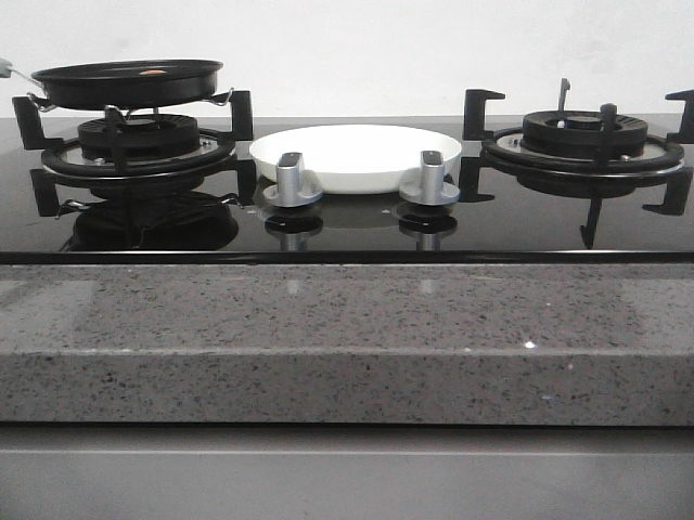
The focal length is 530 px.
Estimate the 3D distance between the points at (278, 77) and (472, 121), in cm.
35.1
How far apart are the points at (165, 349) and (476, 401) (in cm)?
14.1
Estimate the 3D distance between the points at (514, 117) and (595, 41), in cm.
14.5
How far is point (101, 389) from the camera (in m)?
0.24
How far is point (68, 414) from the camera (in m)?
0.25
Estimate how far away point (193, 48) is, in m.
0.76
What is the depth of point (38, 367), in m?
0.24
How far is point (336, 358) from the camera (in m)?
0.23
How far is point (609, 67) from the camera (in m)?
0.76
